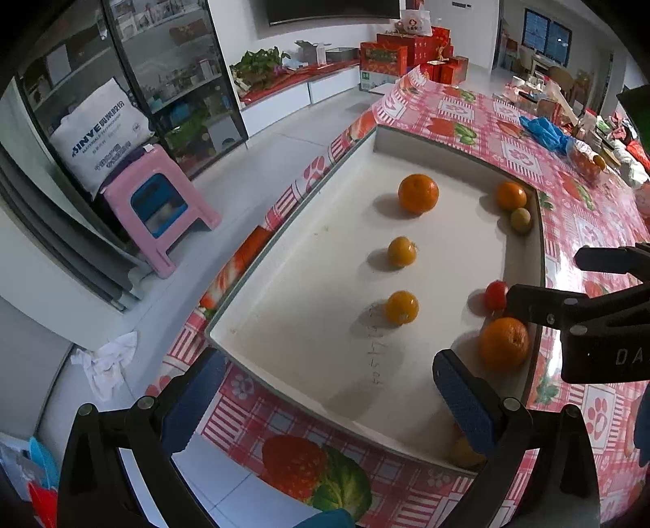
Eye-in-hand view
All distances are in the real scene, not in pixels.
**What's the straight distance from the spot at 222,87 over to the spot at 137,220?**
84.2 cm

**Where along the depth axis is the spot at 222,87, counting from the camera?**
95.5 cm

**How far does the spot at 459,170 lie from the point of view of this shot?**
24.7 cm

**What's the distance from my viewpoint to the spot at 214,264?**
93.1 cm

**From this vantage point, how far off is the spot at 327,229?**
22.5 cm

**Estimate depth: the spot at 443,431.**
13.5 cm

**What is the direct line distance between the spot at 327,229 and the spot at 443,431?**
19.1 cm

